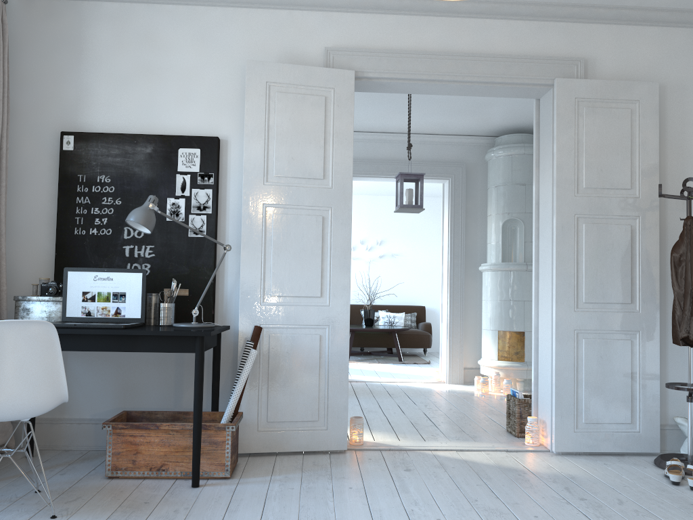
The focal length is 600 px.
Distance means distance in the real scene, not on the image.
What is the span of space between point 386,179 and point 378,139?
1.51ft

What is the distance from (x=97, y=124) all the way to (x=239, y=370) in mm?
1765

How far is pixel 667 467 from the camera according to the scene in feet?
10.7

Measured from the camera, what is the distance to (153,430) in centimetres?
305

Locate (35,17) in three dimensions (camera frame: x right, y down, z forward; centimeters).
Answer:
(-192, -156, 371)

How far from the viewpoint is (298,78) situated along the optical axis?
3.65 meters

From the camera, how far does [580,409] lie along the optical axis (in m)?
3.70

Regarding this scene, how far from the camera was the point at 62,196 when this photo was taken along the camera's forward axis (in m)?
3.61

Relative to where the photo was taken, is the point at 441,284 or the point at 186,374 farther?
the point at 441,284

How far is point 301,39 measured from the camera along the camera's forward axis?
3792 mm

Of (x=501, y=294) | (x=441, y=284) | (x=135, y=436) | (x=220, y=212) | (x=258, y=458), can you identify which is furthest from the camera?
(x=441, y=284)

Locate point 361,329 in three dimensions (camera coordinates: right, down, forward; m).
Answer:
(0.22, 0.86, 8.81)

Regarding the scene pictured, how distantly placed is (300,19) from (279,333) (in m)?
1.97

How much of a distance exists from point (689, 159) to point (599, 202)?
72 centimetres

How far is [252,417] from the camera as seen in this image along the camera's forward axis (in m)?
3.51

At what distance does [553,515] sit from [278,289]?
6.17 feet

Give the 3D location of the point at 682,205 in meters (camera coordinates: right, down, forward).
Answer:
(2.17, -0.42, 3.87)

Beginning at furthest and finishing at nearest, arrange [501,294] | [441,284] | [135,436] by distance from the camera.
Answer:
[441,284], [501,294], [135,436]

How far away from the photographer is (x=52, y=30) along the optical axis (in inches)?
146

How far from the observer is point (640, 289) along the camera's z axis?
374cm

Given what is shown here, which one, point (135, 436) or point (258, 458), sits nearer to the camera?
point (135, 436)

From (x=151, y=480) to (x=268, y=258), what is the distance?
53.4 inches
